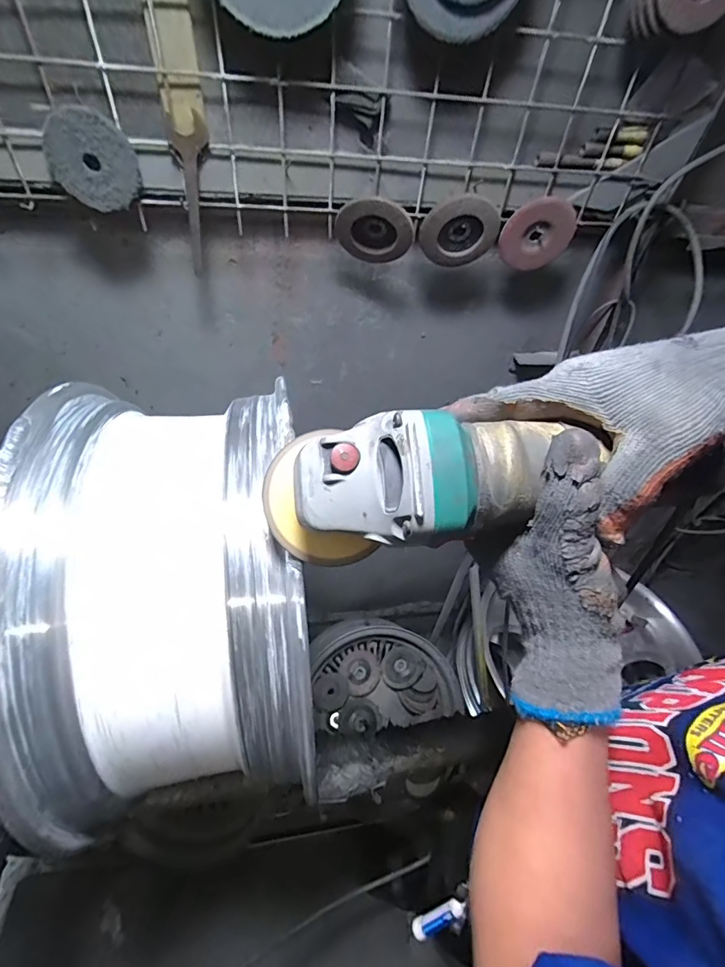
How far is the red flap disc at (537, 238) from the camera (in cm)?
56.9
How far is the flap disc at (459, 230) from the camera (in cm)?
54.7
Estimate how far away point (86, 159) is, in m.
0.45
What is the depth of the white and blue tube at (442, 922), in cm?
48.2
